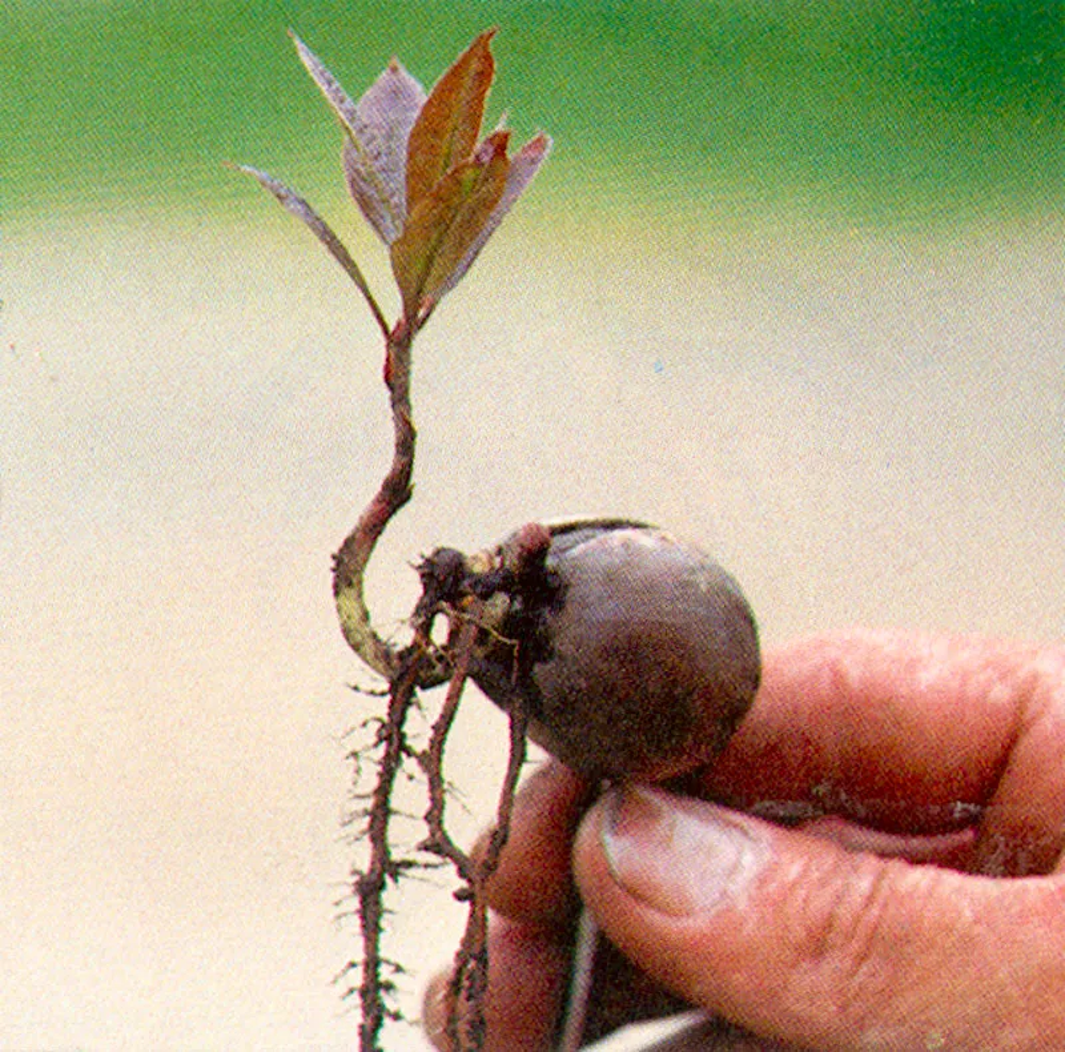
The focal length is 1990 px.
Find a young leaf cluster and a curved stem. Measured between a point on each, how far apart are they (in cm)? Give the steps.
Young leaf cluster: pixel (420, 173), depth: about 23.8 cm
Curved stem: pixel (378, 514), depth: about 24.3 cm
Difference in the image plane: about 4.1 cm
Depth difference = 24.3 - 23.8 = 0.5 cm
Distance = sqrt(difference in the image plane^2 + depth difference^2) = sqrt(4.1^2 + 0.5^2) = 4.1 cm
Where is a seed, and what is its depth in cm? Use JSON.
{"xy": [617, 645], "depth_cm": 24.9}
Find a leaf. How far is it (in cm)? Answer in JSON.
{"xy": [449, 225], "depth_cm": 23.4}
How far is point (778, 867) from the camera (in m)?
0.251
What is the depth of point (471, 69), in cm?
23.4
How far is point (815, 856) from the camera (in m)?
0.252
